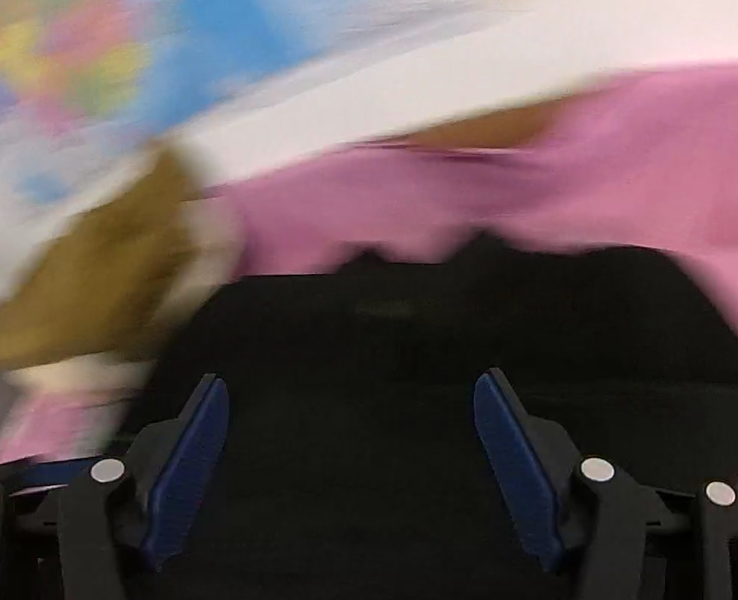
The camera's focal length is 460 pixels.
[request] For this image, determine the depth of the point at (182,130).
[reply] Somewhere near 448 mm.
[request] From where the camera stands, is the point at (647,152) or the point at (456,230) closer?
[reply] I'd say the point at (647,152).
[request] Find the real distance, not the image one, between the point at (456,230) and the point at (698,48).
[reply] 264 mm
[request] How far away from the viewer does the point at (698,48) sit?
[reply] Depth: 229 mm.
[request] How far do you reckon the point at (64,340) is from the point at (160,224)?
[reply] That's roughly 162 mm.
